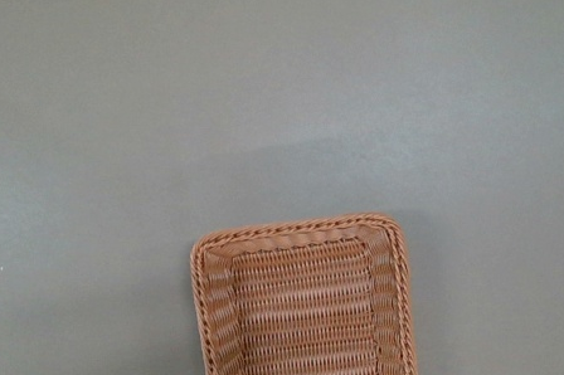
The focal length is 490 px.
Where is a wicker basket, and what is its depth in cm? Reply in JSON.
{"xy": [304, 301], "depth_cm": 60.7}
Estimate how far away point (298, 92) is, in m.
0.580
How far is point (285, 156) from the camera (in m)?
0.589
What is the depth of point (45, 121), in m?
0.586
